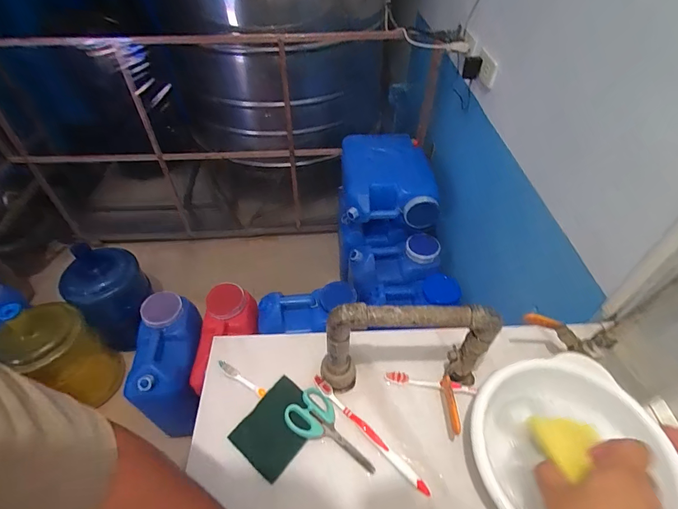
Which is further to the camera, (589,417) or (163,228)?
(163,228)

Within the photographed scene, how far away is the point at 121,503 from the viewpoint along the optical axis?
0.239 m

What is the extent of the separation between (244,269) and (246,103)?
33.82 inches

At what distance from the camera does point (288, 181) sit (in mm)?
1672

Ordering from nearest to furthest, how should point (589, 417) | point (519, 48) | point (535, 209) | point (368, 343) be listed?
point (589, 417), point (368, 343), point (519, 48), point (535, 209)

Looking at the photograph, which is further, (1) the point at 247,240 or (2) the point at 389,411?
(1) the point at 247,240

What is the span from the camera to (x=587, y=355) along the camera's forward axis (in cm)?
45.4

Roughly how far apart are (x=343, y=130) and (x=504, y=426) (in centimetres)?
135.9

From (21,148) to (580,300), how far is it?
2.120m

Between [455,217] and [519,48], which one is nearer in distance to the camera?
[519,48]

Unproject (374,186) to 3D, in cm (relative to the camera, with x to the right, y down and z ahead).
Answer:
(12.2, -23.4, 127.4)

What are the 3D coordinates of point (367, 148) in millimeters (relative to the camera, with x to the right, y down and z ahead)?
(107, -394, 1375)

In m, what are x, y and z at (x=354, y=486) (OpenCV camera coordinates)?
(0.018, 0.268, 0.429)

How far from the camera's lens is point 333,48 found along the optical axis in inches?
53.84

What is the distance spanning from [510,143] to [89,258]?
149.9cm

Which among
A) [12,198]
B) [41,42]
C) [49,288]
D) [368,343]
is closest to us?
[368,343]

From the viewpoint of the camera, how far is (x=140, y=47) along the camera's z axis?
1.297 meters

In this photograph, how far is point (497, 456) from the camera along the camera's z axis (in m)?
0.417

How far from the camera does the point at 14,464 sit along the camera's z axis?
0.665 feet

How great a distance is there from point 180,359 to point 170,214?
3.246 feet

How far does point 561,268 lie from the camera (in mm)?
1166

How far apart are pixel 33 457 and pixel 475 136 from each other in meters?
1.364

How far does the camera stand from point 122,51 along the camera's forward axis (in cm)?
132.5
